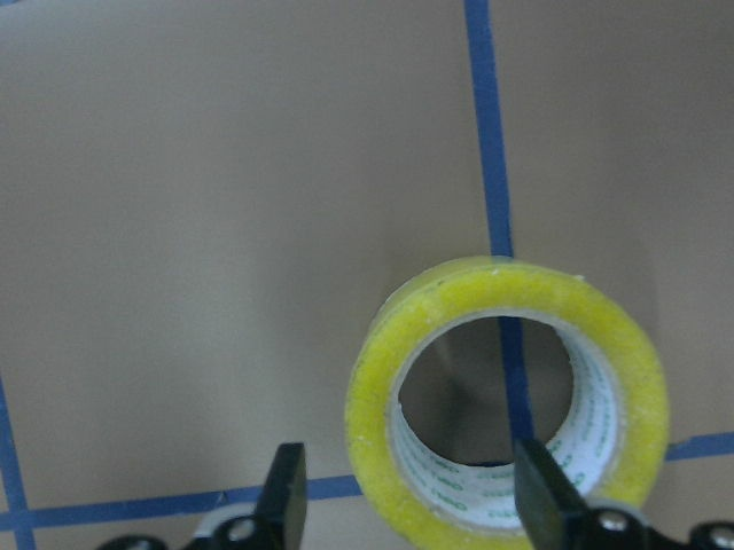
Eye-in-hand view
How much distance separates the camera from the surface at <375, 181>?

22.8 centimetres

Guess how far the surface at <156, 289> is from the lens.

23.9 centimetres

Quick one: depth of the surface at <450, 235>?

22.8 centimetres

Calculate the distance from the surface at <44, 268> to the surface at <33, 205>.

2.9 centimetres

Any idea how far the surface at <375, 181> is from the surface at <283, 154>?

4.1 centimetres

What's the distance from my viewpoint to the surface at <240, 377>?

24.1 centimetres

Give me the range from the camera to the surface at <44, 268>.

24.1 centimetres

